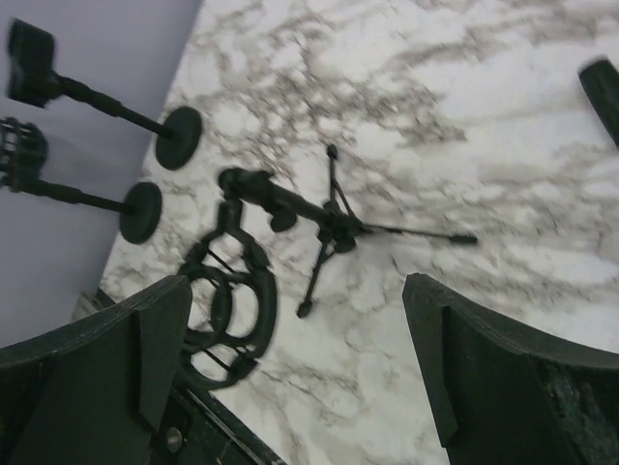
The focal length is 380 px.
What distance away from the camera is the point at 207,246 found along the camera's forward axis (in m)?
0.25

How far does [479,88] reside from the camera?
362mm

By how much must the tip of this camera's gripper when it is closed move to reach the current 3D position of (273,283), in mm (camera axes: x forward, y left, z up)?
(70, 16, -8)

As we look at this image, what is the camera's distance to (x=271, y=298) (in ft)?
0.71

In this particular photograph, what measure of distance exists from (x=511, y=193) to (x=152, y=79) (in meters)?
0.65

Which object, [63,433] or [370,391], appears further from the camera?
[370,391]

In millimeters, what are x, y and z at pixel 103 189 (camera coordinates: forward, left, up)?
(691, 383, 83)

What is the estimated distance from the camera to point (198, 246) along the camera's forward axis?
0.824 ft

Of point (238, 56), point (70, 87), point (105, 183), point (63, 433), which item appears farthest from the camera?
point (105, 183)

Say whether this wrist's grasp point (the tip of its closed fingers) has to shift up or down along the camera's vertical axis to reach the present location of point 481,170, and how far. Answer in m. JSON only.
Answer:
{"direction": "up", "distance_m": 0.079}

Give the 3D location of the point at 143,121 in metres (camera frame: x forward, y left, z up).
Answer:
(0.575, 0.257, 0.172)

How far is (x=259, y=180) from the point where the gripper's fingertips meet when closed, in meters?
0.12

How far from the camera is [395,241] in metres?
0.38

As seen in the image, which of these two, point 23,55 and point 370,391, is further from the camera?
point 23,55

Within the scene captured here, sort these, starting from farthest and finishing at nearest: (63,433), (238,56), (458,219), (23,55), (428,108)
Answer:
(238,56)
(23,55)
(428,108)
(458,219)
(63,433)

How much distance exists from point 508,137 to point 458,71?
0.296 ft

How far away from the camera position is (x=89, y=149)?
2.145 feet

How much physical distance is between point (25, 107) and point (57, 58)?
9.1 cm

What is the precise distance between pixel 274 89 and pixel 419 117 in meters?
0.23

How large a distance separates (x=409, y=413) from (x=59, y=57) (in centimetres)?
69.9

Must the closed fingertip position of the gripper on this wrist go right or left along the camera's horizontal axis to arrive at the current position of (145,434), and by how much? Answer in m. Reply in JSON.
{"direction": "left", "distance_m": 0.042}

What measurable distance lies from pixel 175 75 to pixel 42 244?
378 millimetres

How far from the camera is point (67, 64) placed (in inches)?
23.58

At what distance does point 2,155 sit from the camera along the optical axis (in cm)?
50.4

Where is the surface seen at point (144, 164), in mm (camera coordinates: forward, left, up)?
(685, 304, 127)

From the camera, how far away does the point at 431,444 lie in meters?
0.33

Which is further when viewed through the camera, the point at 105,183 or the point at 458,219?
the point at 105,183
